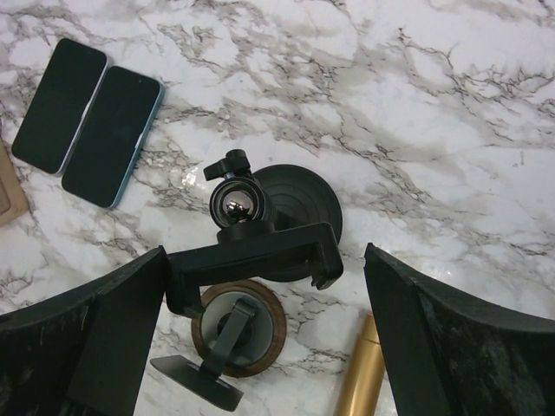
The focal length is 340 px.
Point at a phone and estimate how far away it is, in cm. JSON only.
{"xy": [45, 140], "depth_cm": 37.0}
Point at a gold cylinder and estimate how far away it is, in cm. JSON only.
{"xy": [365, 373], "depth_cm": 28.6}
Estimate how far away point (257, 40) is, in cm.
35.5
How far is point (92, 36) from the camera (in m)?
0.384
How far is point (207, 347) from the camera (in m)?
0.325
